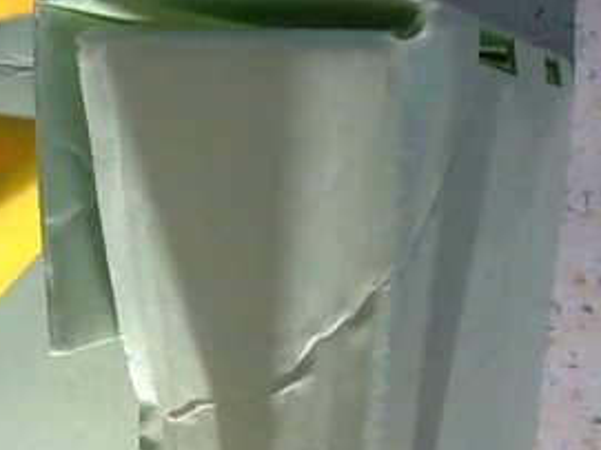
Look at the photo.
Could you estimate how far the paper box at (276, 271) is from the camera in inches?
3.4 inches
What's the camera depth reading for the point at (96, 218) in inches?
4.2 inches
So how far away from us is the point at (231, 58) in this picture in inches?
3.3 inches
What's the distance to the point at (331, 151) from the camera position in inches?
3.2 inches
If I'm looking through this camera, how far away is the point at (260, 295) in inches?
3.5 inches
Could you tell me how far apart the point at (260, 295) and the point at (96, 218) really are in inches?
1.1 inches
